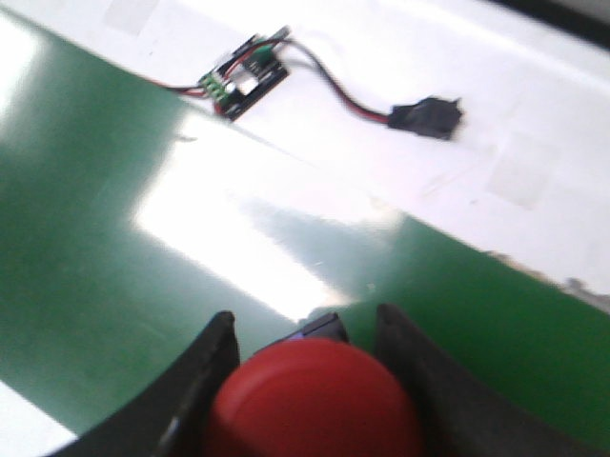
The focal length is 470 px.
1. How distant is the surface at (49, 408) from the surface at (211, 245)?
About 0.098 m, straight-line.
2. depth from camera for the surface at (49, 408)
The camera is 0.205 m from the surface at (49, 408).
3. Determine whether the surface at (463, 306) or the surface at (264, 351) is closer to the camera.
The surface at (264, 351) is nearer the lens.
4. Say whether the surface at (55, 199) is located less than 0.09 m from the camera that shot this.
no
5. distance camera the surface at (562, 295)
Roughly 0.191 m from the viewpoint.
6. What is the depth value of the surface at (459, 137)?
Around 0.283 m.
7. distance camera the surface at (211, 245)
0.211 m or so.
8. In three-dimensional space, how far apart are the surface at (562, 295) and the surface at (463, 306)?
That's roughly 0.039 m.
